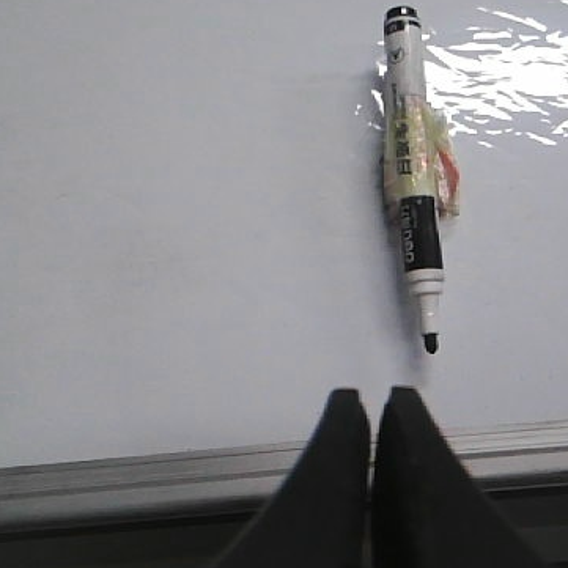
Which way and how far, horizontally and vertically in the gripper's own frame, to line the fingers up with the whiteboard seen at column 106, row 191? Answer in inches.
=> Shift 4 inches left and 1 inch down.
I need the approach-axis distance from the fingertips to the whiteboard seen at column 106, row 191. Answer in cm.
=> Something like 20 centimetres.
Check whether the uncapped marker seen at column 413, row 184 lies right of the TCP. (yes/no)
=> Yes.
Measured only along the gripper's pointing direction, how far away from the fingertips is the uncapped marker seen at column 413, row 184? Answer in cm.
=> That'd be 18 centimetres.
